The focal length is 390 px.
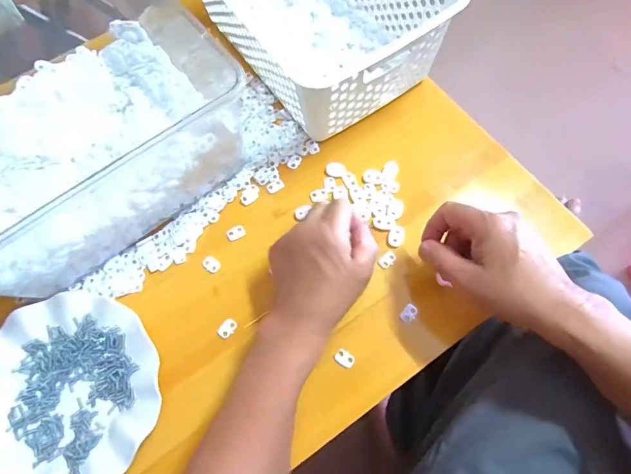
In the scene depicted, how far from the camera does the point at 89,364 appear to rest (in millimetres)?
376

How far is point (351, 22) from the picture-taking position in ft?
1.670

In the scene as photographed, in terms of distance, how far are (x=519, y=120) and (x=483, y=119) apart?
0.099 m

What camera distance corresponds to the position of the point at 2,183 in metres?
0.400

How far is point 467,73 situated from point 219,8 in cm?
95.5

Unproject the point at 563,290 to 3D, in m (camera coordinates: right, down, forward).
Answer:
(0.178, 0.039, 0.280)

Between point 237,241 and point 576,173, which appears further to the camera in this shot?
point 576,173

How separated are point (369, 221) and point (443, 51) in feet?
3.682

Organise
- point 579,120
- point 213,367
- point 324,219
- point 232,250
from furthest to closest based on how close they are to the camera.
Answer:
1. point 579,120
2. point 232,250
3. point 213,367
4. point 324,219

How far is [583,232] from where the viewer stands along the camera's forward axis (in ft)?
1.360

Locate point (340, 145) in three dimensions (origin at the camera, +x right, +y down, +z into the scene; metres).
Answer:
(0.030, -0.108, 0.460)

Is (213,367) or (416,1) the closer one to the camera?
(213,367)

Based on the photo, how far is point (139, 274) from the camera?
1.352ft

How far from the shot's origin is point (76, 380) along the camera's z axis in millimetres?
375

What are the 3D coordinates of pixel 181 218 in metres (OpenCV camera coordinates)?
(-0.148, -0.021, 0.433)

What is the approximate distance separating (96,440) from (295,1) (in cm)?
56.1

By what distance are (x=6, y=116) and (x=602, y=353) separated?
612 mm

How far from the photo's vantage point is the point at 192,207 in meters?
0.432

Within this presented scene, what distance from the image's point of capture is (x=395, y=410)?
63.4 cm

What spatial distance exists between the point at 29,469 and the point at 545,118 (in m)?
1.266

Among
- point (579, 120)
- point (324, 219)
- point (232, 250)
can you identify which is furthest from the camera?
point (579, 120)

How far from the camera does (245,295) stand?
405 millimetres

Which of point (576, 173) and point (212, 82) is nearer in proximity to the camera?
point (212, 82)
